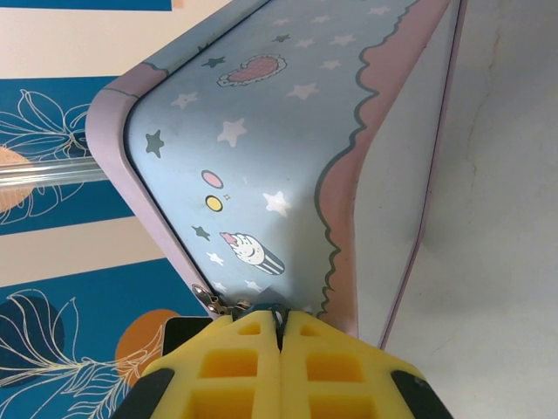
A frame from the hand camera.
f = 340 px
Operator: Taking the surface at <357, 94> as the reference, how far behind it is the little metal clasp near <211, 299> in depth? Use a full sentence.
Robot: The depth gap between the surface at <357, 94> and the farther little metal clasp near <211, 299> is 4.4cm.
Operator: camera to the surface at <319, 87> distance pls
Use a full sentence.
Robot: In this image, the depth of the surface at <319, 87> is roughly 8.2cm.
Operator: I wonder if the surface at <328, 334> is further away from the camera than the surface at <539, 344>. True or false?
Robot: false
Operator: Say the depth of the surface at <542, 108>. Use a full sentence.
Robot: The surface at <542, 108> lies at roughly 14.7cm from the camera.
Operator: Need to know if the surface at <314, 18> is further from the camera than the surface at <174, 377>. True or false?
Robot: true
